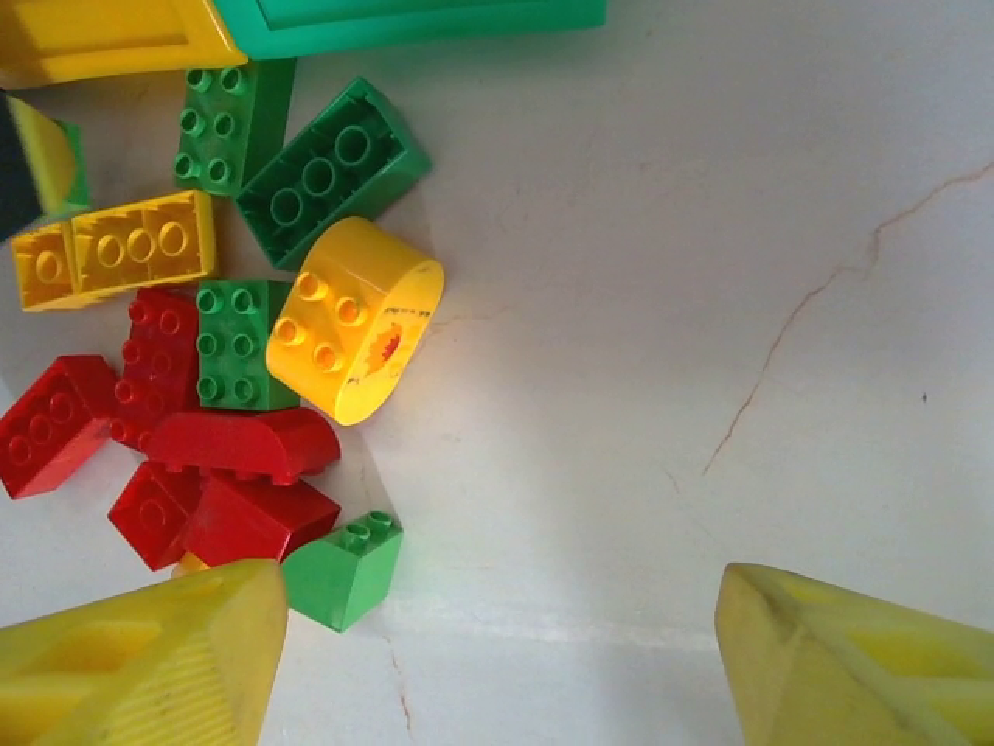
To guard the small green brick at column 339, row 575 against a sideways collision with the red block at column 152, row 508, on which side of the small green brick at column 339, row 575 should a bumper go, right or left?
Left

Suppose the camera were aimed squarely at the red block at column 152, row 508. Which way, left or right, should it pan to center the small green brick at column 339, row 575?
Right

